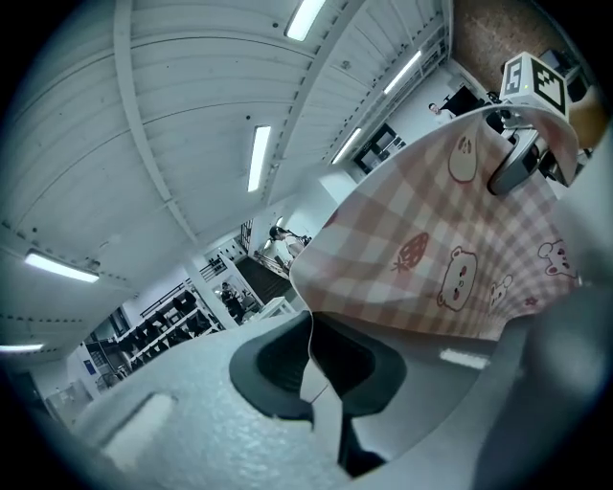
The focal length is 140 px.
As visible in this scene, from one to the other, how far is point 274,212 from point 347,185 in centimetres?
267.7

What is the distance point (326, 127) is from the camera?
2.69m

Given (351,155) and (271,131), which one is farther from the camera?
(351,155)

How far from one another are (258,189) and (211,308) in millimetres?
2710

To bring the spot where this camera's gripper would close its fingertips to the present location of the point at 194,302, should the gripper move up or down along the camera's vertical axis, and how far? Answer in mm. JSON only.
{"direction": "down", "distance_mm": 990}

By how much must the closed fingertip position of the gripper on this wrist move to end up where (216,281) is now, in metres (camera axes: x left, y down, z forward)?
(4.671, 1.977, 6.239)

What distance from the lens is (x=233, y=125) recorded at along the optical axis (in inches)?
55.53

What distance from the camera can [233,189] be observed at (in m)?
2.51

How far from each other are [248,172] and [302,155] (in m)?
1.74

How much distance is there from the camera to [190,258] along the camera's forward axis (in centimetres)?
255.1

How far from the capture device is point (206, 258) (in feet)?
22.06

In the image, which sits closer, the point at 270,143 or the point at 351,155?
the point at 270,143

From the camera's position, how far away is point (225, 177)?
2.10m

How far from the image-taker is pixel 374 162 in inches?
182.46

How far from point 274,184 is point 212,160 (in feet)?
5.01

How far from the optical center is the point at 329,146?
3542mm

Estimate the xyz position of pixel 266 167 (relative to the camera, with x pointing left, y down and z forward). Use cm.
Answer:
(87.3, -145.1, 261.7)

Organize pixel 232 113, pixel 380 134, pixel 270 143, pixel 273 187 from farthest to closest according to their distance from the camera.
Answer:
pixel 380 134 > pixel 273 187 > pixel 270 143 > pixel 232 113

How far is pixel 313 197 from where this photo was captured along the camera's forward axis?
418.7cm

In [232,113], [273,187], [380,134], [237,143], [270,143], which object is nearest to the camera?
[232,113]

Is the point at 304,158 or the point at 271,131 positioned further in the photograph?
the point at 304,158

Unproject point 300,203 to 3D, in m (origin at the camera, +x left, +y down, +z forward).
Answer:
(0.364, -1.239, 4.706)

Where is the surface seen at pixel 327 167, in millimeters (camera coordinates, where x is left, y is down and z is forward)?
(-476, -2217, 4145)

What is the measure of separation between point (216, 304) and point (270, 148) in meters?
3.17

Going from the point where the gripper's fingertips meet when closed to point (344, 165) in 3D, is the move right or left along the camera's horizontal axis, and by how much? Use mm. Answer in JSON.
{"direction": "right", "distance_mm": 1133}

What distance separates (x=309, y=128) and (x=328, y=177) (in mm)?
1678

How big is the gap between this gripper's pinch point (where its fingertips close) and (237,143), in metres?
2.37
